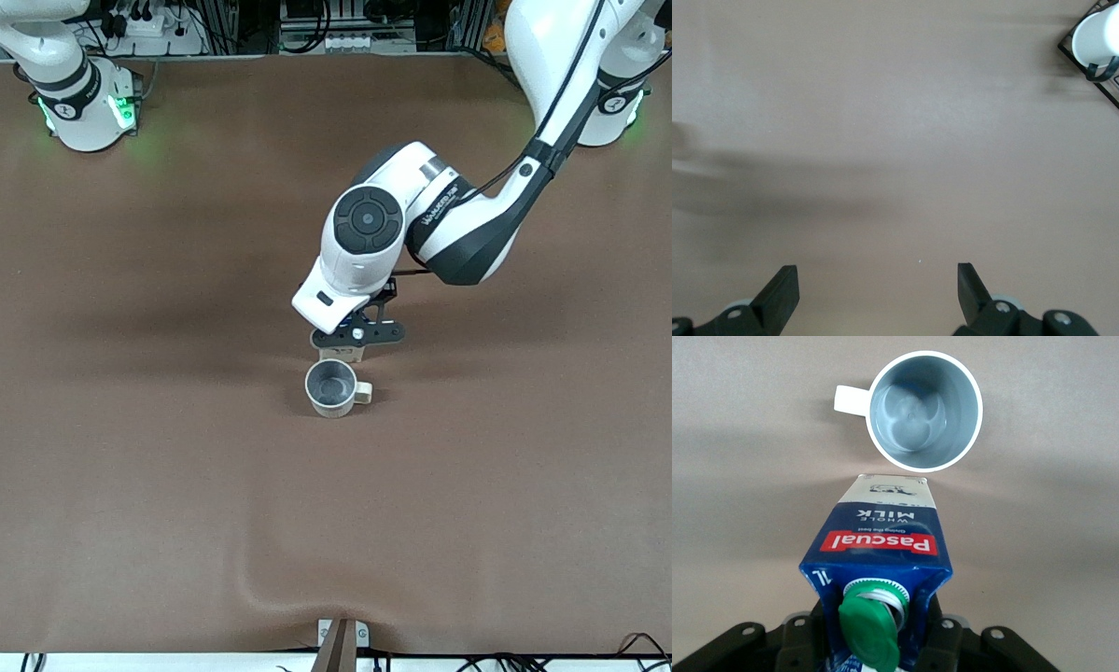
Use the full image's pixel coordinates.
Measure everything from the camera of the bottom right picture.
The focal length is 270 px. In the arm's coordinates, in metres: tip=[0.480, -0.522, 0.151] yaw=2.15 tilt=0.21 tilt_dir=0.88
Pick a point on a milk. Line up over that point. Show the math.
Milk: at (879, 546)
Spot straight below the gripper: (880, 523)
Gap right in the picture ~ 0.001 m
Gap up in the picture ~ 0.056 m (as if seen from straight overhead; perspective puts the point's pixel below the landing spot)
Picture right, in the arm's axes = (cos(yaw), sin(yaw)) = (cos(2.15), sin(2.15)) = (-0.547, 0.837)
Picture up, in the arm's axes = (-sin(yaw), cos(yaw)) = (-0.837, -0.547)
Move = gap right * picture right + gap up * picture up = 0.001 * (-0.547, 0.837) + 0.056 * (-0.837, -0.547) = (-0.047, -0.030) m
New position = tip + move = (0.480, -0.522) + (-0.047, -0.030) = (0.433, -0.552) m
Distance to move = sqrt((-0.047)**2 + (-0.030)**2) = 0.056 m
Lined up to begin with (within 0.02 m)? 0.056 >= 0.02, so no
